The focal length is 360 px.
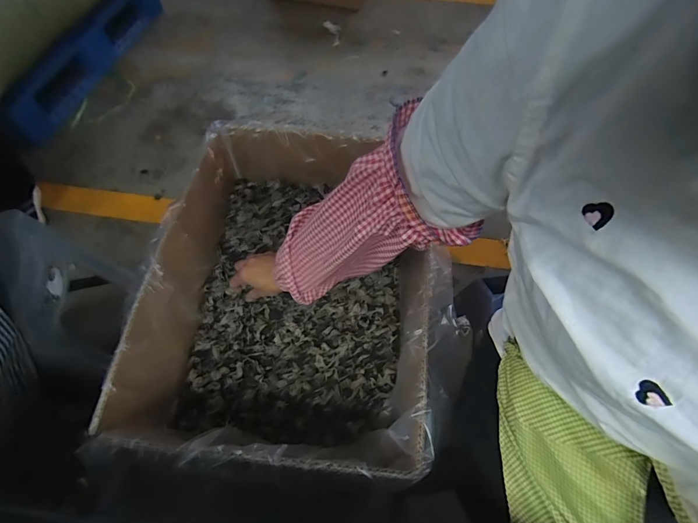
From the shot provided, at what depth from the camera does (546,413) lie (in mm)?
303

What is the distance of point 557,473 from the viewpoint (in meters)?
0.291

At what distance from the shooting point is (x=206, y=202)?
0.586 meters

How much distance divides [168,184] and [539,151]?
1262mm

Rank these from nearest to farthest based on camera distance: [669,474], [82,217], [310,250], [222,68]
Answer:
[669,474]
[310,250]
[82,217]
[222,68]

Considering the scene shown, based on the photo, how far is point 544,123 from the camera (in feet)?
0.578

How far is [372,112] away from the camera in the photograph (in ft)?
4.511

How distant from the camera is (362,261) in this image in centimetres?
44.4

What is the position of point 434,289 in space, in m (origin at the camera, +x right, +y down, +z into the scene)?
(0.108, 0.035, 0.454)

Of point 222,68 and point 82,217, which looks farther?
point 222,68

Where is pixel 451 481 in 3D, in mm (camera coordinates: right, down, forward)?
(116, 248, 408)

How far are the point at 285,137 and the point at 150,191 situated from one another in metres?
0.871

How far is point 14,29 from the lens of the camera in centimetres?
117.7

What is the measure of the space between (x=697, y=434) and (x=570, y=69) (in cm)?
18.7

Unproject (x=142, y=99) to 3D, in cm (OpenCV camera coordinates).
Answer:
(-81.1, -63.5, 142.4)

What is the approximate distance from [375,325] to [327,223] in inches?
9.77

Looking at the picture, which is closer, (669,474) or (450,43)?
(669,474)

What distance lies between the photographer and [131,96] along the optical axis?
143.4cm

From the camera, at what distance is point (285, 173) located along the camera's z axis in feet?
2.159

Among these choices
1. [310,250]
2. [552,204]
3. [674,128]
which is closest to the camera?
[674,128]

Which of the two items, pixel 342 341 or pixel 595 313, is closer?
pixel 595 313

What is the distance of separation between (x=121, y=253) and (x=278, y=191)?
2.275ft

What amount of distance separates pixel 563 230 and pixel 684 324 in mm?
67
